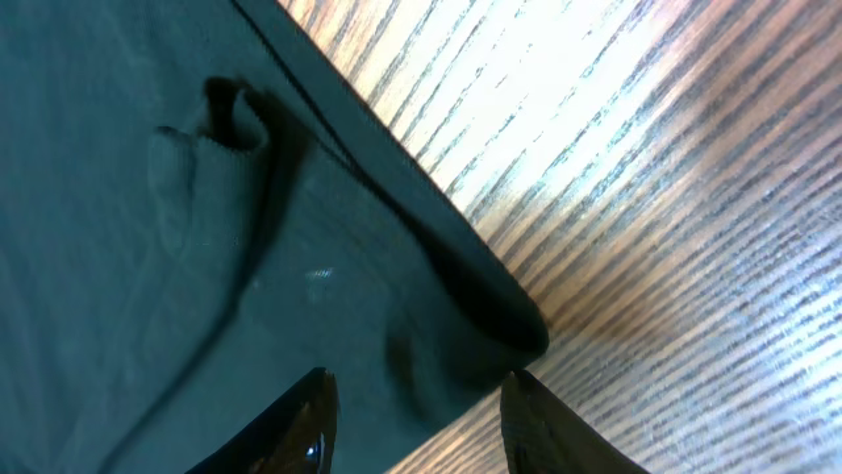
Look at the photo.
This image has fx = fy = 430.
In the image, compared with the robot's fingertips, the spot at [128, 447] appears lower.
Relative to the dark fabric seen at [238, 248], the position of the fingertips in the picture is lower.
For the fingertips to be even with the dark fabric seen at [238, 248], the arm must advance 2.2 inches.
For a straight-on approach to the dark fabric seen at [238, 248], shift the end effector 2.4 inches left and 0.3 inches up.
